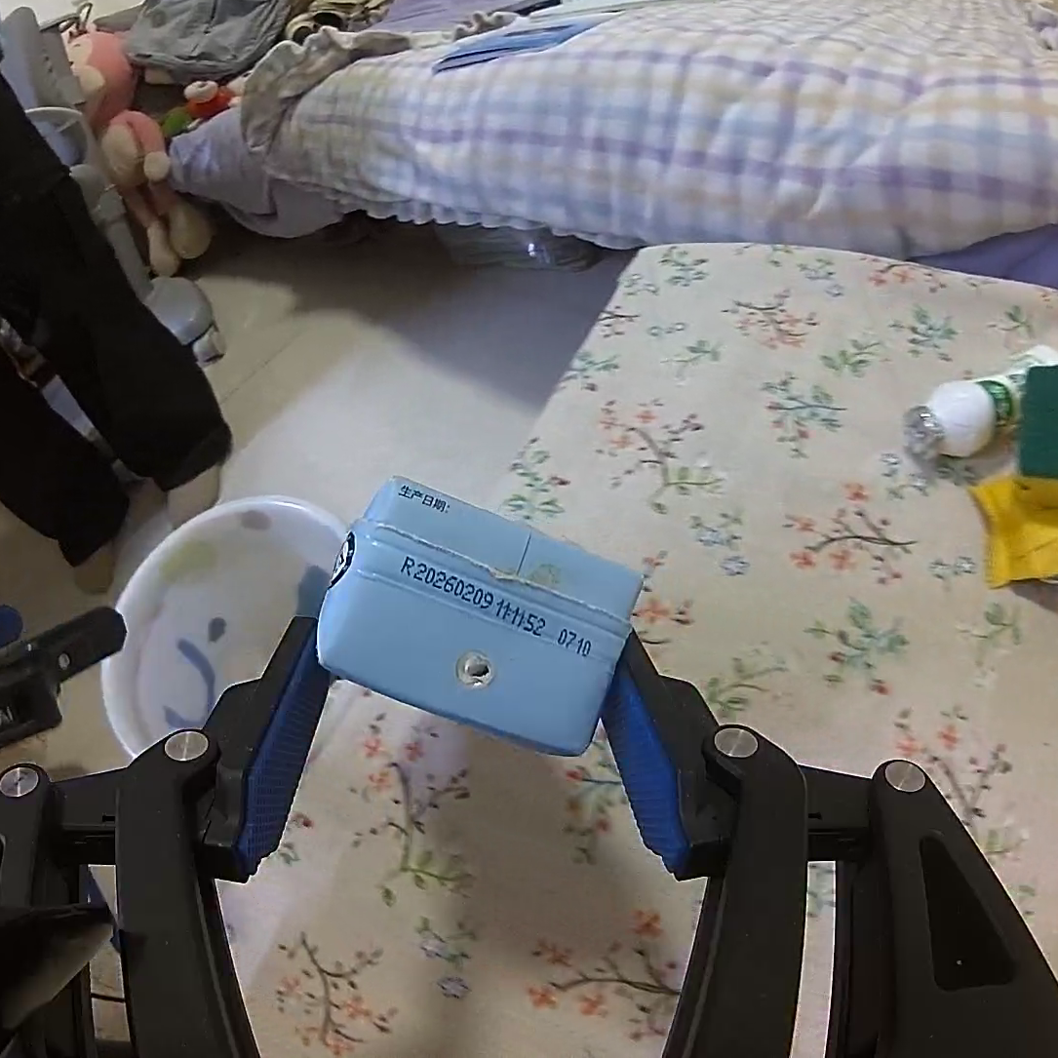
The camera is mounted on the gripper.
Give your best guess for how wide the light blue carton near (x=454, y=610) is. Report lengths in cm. Best guess: 3.6 cm.
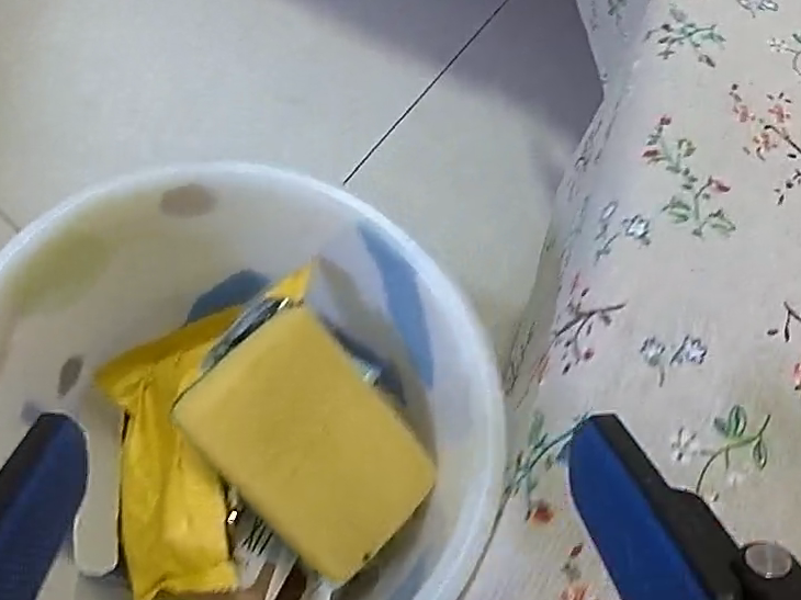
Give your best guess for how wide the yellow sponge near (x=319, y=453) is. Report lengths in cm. Best guess: 6.0 cm.
